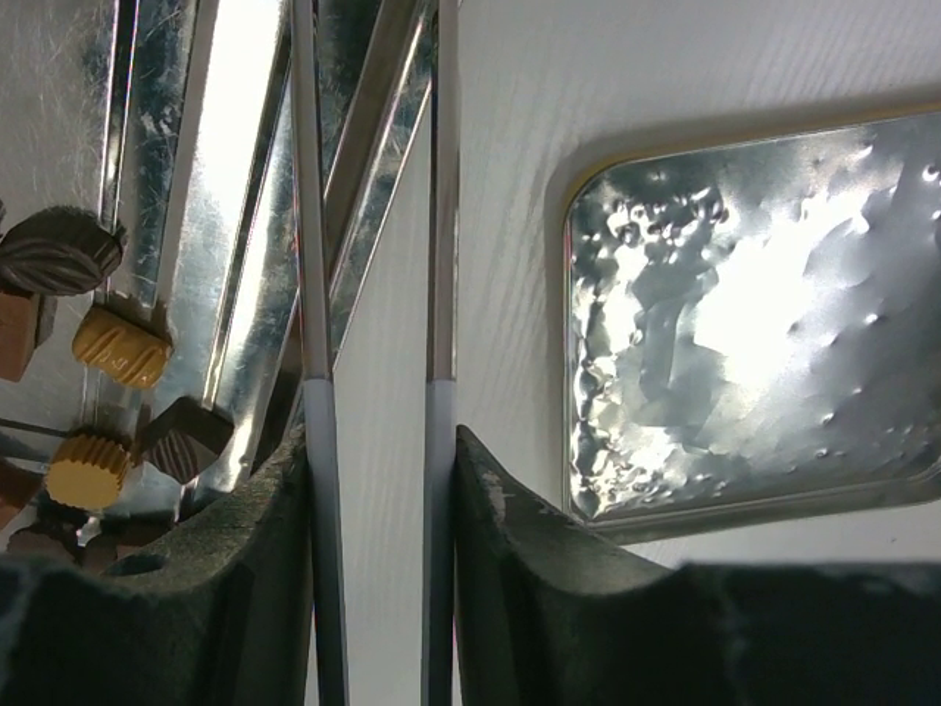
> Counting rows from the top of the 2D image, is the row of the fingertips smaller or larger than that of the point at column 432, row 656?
The row number is smaller for the fingertips.
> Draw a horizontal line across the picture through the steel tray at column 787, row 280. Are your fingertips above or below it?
In the picture, the fingertips are below the steel tray at column 787, row 280.
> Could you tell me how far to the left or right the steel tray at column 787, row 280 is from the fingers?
Approximately 14.7 centimeters right.
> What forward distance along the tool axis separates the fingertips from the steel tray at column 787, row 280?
Around 8.7 centimeters to go.
